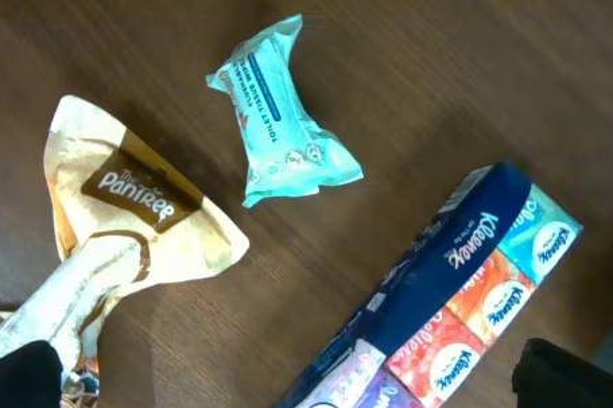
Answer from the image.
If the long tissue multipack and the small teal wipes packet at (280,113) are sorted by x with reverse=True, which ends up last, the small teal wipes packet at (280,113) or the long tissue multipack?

the small teal wipes packet

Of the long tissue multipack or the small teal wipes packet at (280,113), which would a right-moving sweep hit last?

the long tissue multipack

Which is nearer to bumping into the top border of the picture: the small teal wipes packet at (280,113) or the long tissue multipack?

the small teal wipes packet

